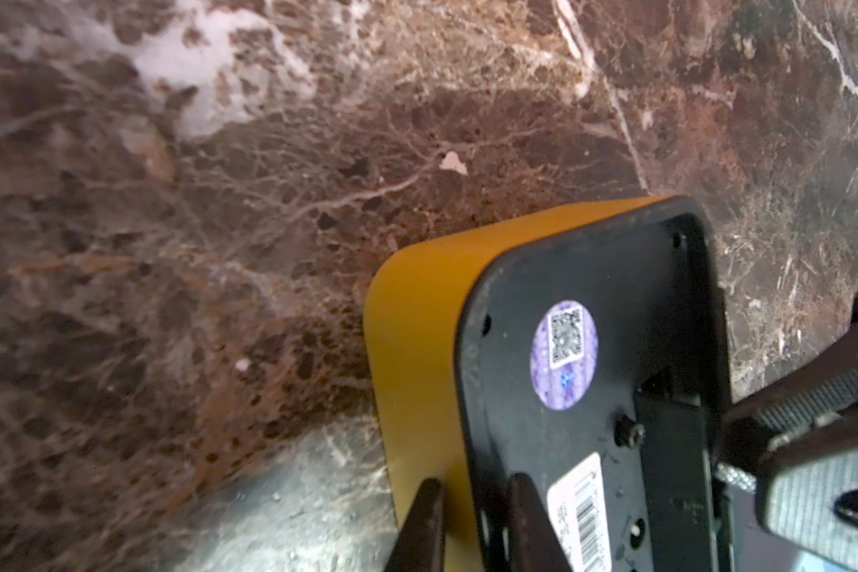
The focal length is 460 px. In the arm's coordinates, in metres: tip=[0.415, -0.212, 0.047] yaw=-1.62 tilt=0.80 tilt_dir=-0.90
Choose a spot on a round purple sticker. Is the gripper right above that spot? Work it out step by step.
Round purple sticker: pixel (563, 355)
Where the gripper would land: (472, 499)
Gap right in the picture ≈ 0.023 m
Gap up in the picture ≈ 0.025 m
Picture right, in the arm's axes = (cos(yaw), sin(yaw)) = (cos(-1.62), sin(-1.62)) = (-0.049, -0.999)
Picture up, in the arm's axes = (-sin(yaw), cos(yaw)) = (0.999, -0.049)
Move = gap right * picture right + gap up * picture up = 0.023 * (-0.049, -0.999) + 0.025 * (0.999, -0.049) = (0.024, -0.024) m
New position = tip + move = (0.415, -0.212) + (0.024, -0.024) = (0.439, -0.236) m
Length of the move = sqrt(0.024^2 + (-0.024)^2) = 0.034 m
Lined up (within 0.02 m)? 0.034 >= 0.02, so no
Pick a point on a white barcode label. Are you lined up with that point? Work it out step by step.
White barcode label: pixel (577, 497)
Where the gripper would land: (472, 499)
Gap right in the picture ≈ 0.028 m
Gap up in the picture ≈ -0.007 m
Picture right, in the arm's axes = (cos(yaw), sin(yaw)) = (cos(-1.62), sin(-1.62)) = (-0.049, -0.999)
Picture up, in the arm's axes = (-sin(yaw), cos(yaw)) = (0.999, -0.049)
Move = gap right * picture right + gap up * picture up = 0.028 * (-0.049, -0.999) + (-0.007) * (0.999, -0.049) = (-0.008, -0.028) m
New position = tip + move = (0.415, -0.212) + (-0.008, -0.028) = (0.407, -0.240) m
Length of the move = sqrt((-0.008)^2 + (-0.028)^2) = 0.029 m
Lined up (within 0.02 m)? 0.029 >= 0.02, so no
